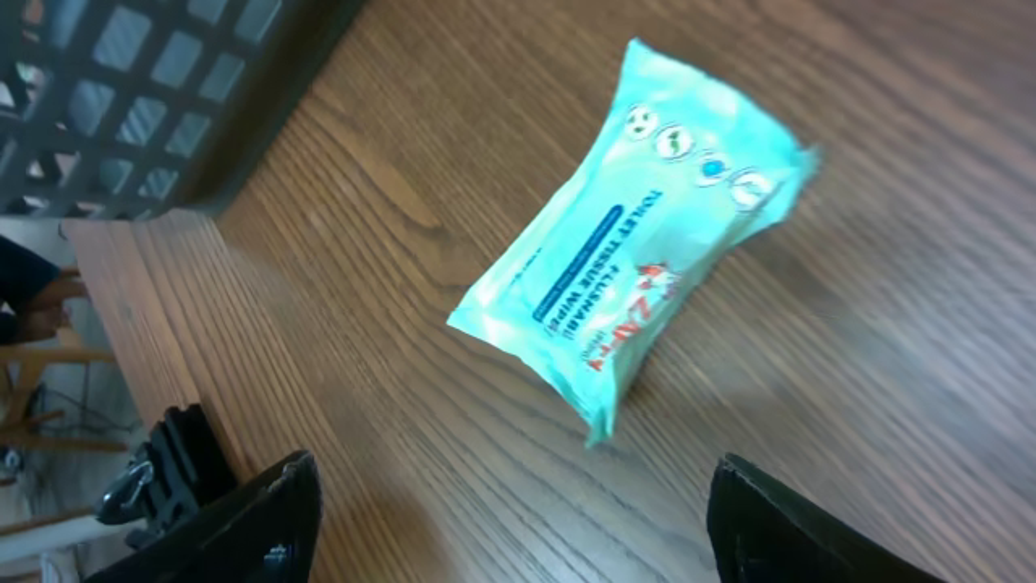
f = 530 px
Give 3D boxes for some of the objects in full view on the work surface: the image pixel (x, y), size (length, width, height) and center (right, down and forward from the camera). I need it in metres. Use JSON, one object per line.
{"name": "light blue tissue packet", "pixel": [683, 167], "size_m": [0.124, 0.074, 0.036], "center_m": [0.039, -0.017, 0.192]}

